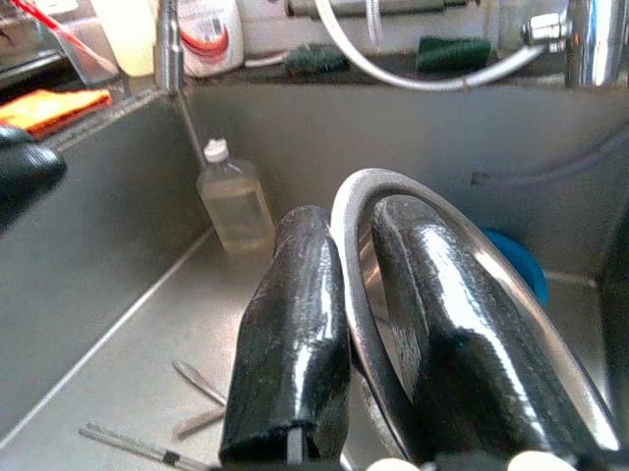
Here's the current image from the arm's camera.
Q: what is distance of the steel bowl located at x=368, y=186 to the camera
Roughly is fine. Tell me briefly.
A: Looks like 13 cm.
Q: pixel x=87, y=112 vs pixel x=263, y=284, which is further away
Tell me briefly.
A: Pixel x=87, y=112 is more distant.
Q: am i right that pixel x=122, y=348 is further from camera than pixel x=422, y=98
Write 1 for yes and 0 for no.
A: 1
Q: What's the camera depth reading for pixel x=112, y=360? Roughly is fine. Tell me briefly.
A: The camera is 45 cm from pixel x=112, y=360.
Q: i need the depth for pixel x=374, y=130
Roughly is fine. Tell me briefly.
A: I'd say 41 cm.
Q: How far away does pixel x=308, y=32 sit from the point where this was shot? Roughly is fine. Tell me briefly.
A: It's about 45 cm away.
